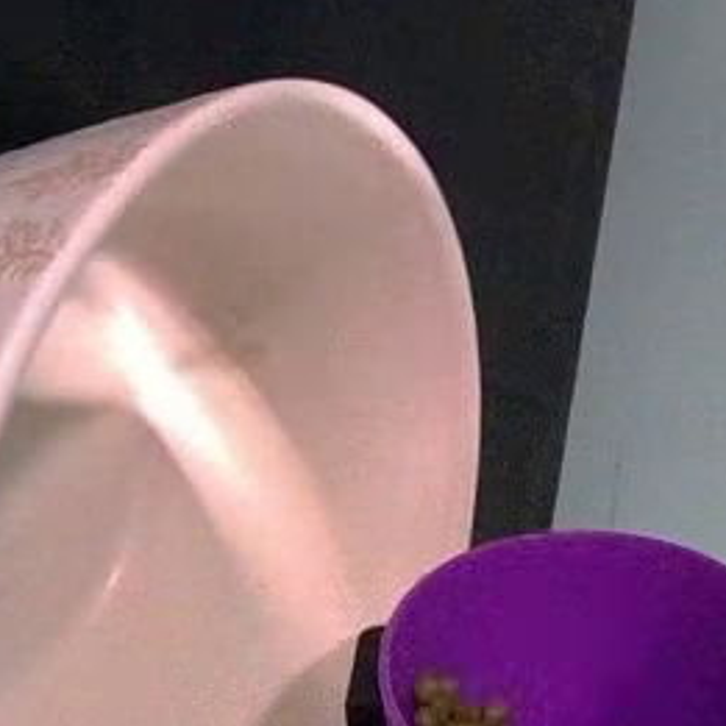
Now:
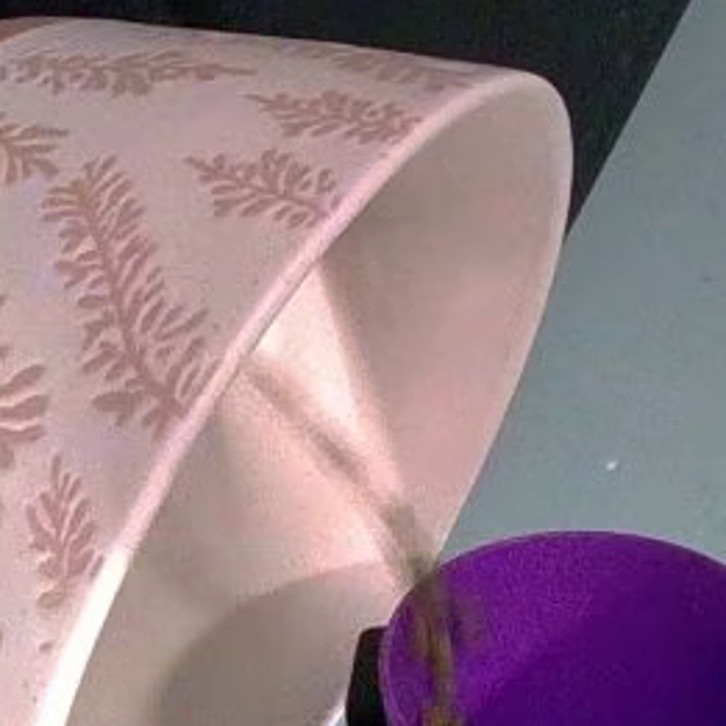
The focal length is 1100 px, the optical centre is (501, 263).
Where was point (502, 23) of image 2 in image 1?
[416, 78]
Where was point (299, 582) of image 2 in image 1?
[325, 658]
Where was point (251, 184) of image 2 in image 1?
out of view
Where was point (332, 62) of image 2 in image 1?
[95, 132]
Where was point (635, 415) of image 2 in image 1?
out of view
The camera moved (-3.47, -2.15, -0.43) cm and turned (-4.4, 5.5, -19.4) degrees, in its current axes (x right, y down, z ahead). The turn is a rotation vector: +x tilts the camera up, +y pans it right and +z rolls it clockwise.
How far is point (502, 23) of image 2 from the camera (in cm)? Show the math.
Match in image 1: (416, 78)
Lens distortion: small
Without the rotation = (416, 78) rotated by (4.4, -5.5, 19.4) degrees = (391, -47)
Parallax in x = 391 − 502 = -111 px
Pixels from centre = 391 − 501 = -110 px
Depth = (focal length × move right − pixels from centre × move ahead) / parallax = (1100 × (-3.47) − (-110) × (-0.43)) / (-111) = (-3817 − 47.3) / (-111) = -3864.3 / (-111) = 34.8 cm
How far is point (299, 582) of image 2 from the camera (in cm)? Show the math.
Match in image 1: (325, 658)
Lens distortion: small
Without the rotation = (325, 658) rotated by (4.4, -5.5, 19.4) degrees = (113, 477)
Parallax in x = 113 − 299 = -186 px
Pixels from centre = 113 − 501 = -388 px
Depth = (focal length × move right − pixels from centre × move ahead) / parallax = (1100 × (-3.47) − (-388) × (-0.43)) / (-186) = (-3817 − 166.84) / (-186) = -3983.84 / (-186) = 21.4 cm
